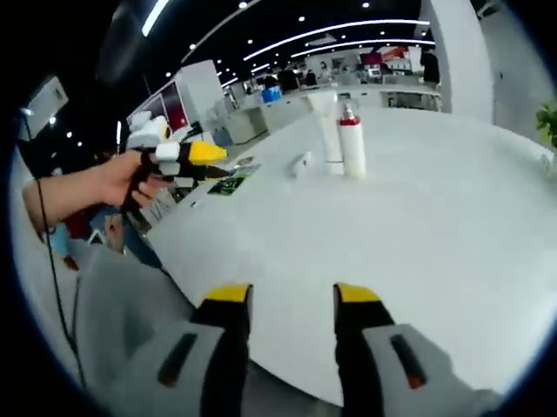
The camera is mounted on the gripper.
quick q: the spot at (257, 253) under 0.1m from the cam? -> No.
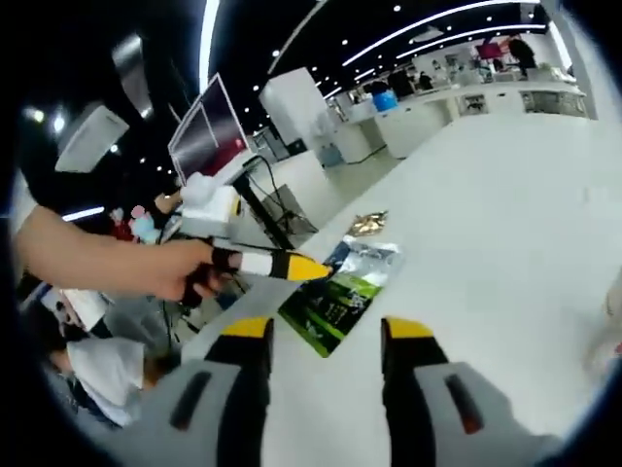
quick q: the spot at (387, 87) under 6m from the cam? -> Yes.
